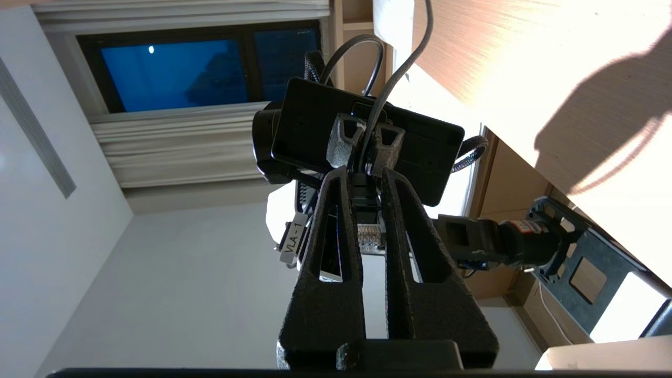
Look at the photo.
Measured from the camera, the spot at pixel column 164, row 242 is 2.3 m away.
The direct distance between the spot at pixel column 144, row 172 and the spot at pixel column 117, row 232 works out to 0.5 m.
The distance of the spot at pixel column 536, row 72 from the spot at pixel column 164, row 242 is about 2.4 m.
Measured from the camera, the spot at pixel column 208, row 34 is 2.2 m away.
